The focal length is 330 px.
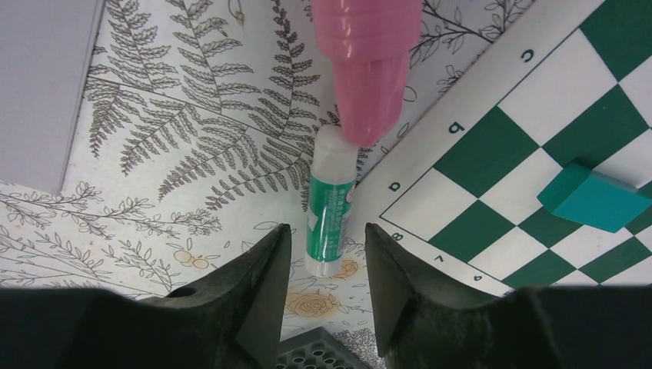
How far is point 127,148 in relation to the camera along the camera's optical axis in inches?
5.31

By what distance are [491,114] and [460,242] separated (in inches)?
3.15

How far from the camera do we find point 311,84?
4.98 inches

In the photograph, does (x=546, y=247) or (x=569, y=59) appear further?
(x=546, y=247)

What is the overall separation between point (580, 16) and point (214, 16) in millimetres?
130

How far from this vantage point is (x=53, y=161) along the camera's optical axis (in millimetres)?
135

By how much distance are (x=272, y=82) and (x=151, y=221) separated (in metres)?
0.09

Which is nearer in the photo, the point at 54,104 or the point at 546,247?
the point at 54,104

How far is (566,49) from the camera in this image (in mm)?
127

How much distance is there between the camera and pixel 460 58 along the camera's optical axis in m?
0.13

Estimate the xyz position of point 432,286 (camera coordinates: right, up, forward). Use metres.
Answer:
(0.024, -0.023, 0.077)

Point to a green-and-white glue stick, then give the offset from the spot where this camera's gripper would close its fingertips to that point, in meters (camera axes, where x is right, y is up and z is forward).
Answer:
(330, 211), offset (0.002, 0.008, -0.007)

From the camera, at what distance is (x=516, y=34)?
12.2 cm

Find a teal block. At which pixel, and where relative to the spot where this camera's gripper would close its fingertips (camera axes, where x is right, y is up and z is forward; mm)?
[596, 196], offset (131, 14, 11)

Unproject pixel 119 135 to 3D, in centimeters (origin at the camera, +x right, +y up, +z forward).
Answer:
(-8.3, 2.1, 13.1)

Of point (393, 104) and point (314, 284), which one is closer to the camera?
point (393, 104)

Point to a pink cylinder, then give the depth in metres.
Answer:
[369,69], 0.098 metres

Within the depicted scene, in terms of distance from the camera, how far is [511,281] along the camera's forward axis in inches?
8.74

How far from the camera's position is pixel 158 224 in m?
0.16

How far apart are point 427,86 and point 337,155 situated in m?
0.05
